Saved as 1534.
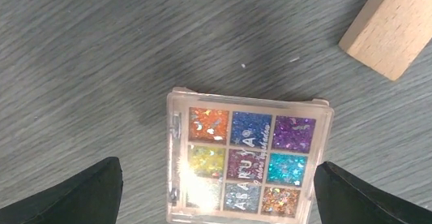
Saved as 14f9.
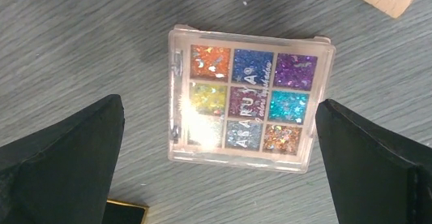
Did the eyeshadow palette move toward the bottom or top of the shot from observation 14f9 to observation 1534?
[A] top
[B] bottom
[B]
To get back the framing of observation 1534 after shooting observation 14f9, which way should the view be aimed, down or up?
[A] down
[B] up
[B]
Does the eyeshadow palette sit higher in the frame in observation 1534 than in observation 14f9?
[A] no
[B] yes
[A]
